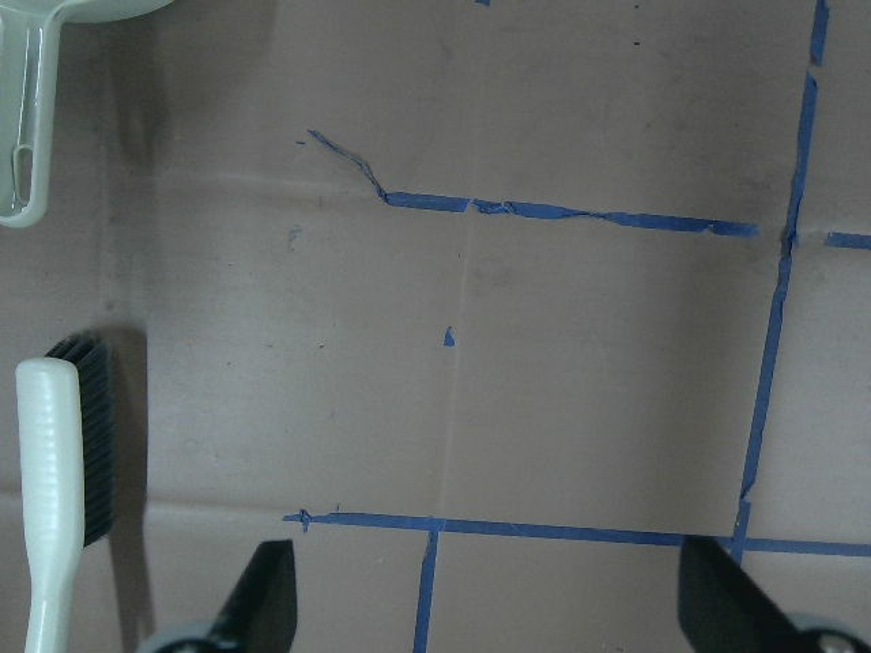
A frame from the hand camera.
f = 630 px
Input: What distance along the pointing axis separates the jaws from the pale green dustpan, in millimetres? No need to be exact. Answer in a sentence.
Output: It's 226 mm.
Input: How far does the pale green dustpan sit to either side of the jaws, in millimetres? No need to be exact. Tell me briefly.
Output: For the pale green dustpan: 248 mm left.
